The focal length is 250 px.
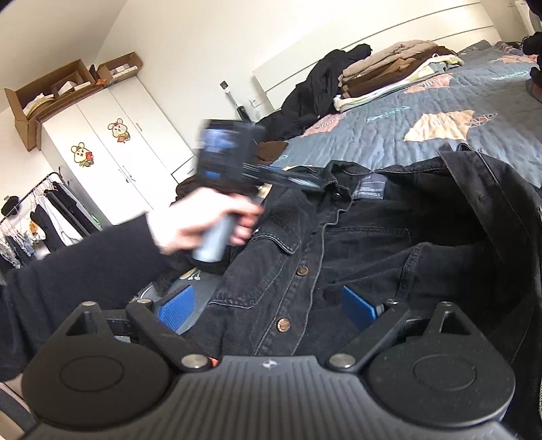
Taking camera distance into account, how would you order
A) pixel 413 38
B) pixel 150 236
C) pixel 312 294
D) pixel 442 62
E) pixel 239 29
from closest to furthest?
pixel 150 236
pixel 312 294
pixel 442 62
pixel 413 38
pixel 239 29

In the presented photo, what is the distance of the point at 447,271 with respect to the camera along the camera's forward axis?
0.217 m

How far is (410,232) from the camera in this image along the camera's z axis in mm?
308

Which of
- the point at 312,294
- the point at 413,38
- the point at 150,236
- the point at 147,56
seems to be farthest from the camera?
the point at 147,56

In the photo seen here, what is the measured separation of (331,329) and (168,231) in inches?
8.77

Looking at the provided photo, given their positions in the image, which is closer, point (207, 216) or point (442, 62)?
point (207, 216)

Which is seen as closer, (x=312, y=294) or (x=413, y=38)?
(x=312, y=294)

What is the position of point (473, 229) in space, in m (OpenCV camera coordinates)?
(0.242, 0.000, 0.226)

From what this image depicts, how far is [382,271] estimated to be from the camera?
0.280 metres

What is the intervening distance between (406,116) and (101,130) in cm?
220.0

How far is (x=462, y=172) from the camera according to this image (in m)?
0.212

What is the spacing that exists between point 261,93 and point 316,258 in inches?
68.51

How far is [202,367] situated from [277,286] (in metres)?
0.270

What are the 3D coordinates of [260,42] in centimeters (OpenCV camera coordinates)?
(-5.7, -132.3, 143.9)

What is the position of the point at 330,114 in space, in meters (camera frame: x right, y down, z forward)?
(0.318, -0.587, 1.172)

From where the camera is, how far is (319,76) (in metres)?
1.084

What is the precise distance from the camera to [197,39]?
5.137 feet

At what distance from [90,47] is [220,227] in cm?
297.3

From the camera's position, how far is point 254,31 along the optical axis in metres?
1.392

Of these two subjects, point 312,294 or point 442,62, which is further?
point 442,62

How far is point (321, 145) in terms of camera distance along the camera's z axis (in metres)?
0.880

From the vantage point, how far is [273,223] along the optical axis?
385 millimetres

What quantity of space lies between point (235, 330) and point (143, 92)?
2.631m
